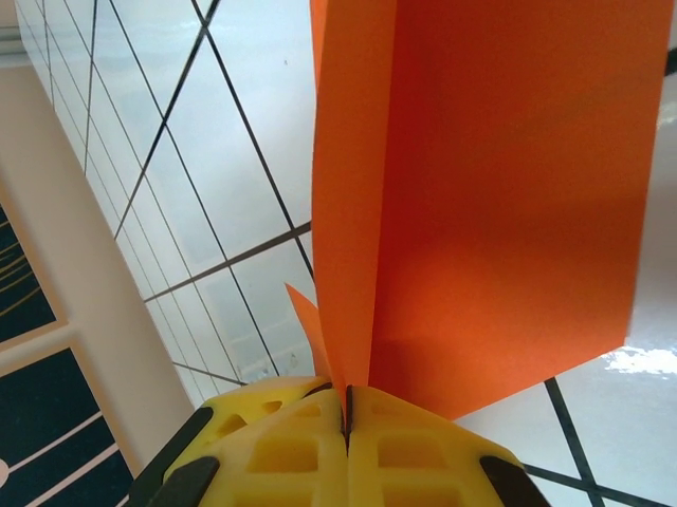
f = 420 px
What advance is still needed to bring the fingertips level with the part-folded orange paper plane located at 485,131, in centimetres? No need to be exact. To be level with the part-folded orange paper plane located at 485,131, the gripper must still advance 4 cm.
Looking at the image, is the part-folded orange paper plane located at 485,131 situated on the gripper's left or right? To grasp the part-folded orange paper plane located at 485,131, the jaws have to slide right.
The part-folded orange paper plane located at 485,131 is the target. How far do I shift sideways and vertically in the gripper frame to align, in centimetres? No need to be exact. The in-plane displacement from the gripper axis to the part-folded orange paper plane located at 485,131 amounts to 3 cm right and 5 cm up.
